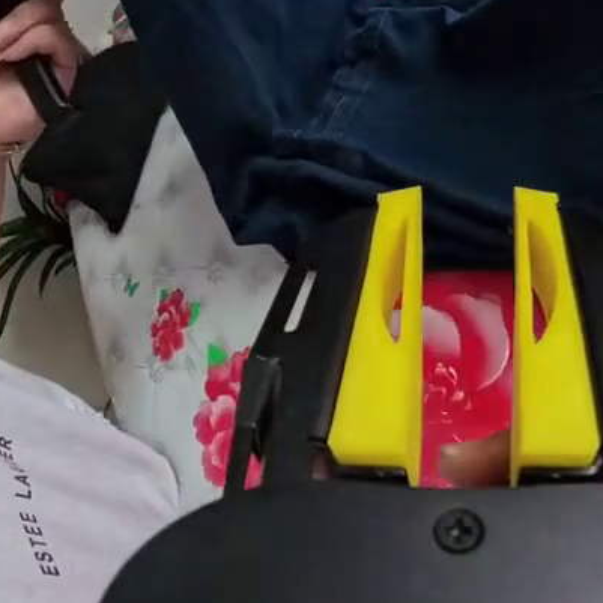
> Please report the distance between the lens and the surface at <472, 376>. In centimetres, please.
25.0
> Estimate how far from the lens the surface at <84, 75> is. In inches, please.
30.2
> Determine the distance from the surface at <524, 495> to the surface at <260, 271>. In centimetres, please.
37.8
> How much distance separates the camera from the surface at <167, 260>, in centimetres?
54.5
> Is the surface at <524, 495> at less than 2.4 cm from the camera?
Nope
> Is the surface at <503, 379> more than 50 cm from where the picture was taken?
Nope
